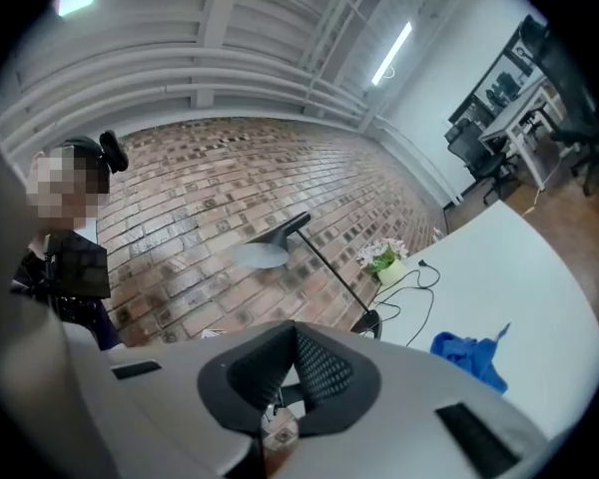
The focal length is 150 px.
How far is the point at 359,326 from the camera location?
45.5cm

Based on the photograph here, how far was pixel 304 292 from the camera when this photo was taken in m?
0.502

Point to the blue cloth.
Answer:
(469, 356)

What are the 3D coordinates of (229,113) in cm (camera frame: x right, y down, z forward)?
(-60.3, -111.4, 101.2)

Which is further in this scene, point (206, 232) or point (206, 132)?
point (206, 132)

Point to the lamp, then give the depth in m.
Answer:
(275,245), 0.378 m

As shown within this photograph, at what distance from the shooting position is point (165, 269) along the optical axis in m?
0.351

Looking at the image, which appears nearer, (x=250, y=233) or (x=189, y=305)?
(x=189, y=305)

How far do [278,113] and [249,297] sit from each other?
73.88 inches

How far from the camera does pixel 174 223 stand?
1.408 ft

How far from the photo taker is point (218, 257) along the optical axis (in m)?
0.442

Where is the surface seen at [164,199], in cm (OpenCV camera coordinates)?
(-52.4, -16.1, 45.1)

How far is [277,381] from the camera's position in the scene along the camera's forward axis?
0.253 feet

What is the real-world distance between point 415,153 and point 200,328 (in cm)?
395.4

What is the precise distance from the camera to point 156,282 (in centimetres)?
32.2

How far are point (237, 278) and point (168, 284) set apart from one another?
0.689 ft

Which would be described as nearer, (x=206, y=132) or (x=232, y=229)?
(x=232, y=229)

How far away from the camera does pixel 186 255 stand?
1.311ft

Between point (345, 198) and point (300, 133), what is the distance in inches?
33.81
